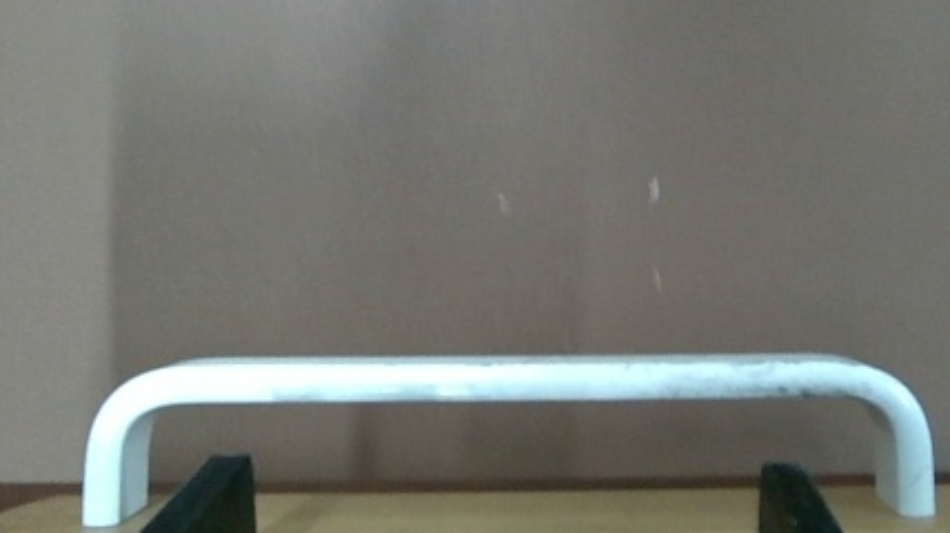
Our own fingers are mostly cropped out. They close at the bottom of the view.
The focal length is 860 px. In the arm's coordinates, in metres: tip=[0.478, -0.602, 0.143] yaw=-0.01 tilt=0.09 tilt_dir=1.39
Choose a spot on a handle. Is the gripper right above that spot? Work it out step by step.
Handle: at (507, 376)
Where the gripper would land: (526, 354)
Offset right in the image ≈ 0.000 m
Offset up in the image ≈ 0.018 m (measured in the arm's xy plane; from this camera angle, the point appears below the landing spot)
Image right, in the arm's axes = (cos(yaw), sin(yaw)) = (cos(-0.01), sin(-0.01)) = (1.000, -0.010)
Image up, in the arm's axes = (-sin(yaw), cos(yaw)) = (0.010, 1.000)
Move = offset right × image right + offset up × image up = 0.000 × (1.000, -0.010) + 0.018 × (0.010, 1.000) = (0.000, 0.018) m
New position = tip + move = (0.478, -0.602) + (0.000, 0.018) = (0.478, -0.584) m
Length of the move = √(0.000² + 0.018²) = 0.018 m
Lined up (within 0.02 m)? 0.018 < 0.02, so yes
